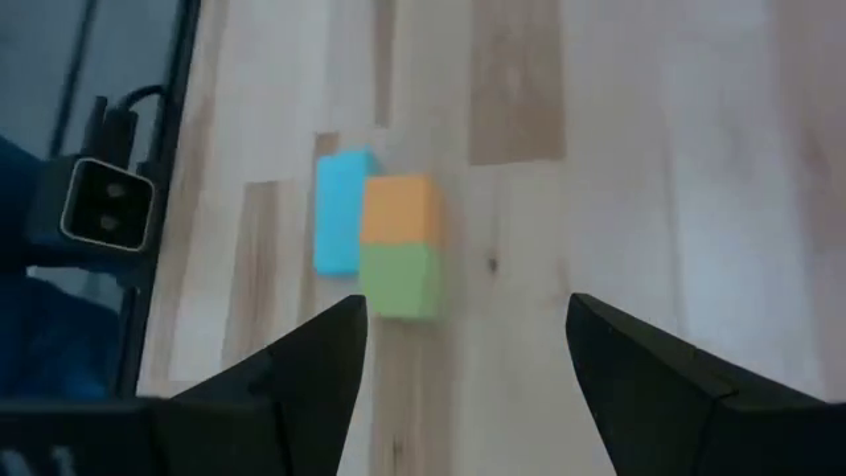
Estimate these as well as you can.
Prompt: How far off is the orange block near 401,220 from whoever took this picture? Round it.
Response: Approximately 7 inches

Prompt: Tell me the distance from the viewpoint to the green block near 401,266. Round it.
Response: Approximately 7 inches

